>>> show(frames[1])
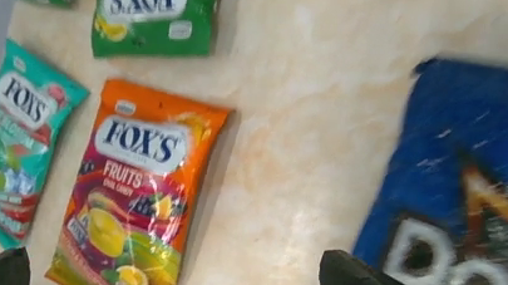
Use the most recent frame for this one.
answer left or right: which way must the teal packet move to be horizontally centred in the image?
right

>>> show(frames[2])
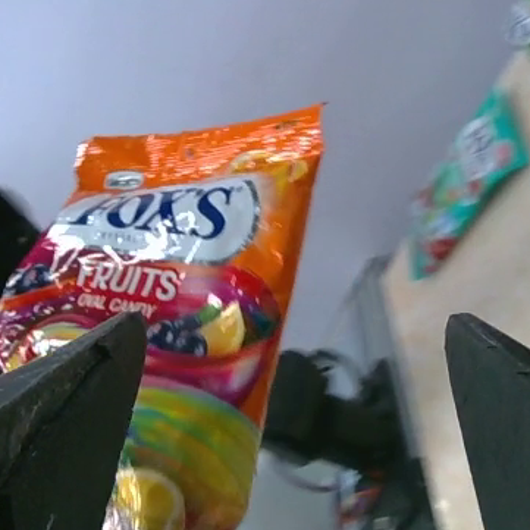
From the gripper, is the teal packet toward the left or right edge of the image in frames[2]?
right

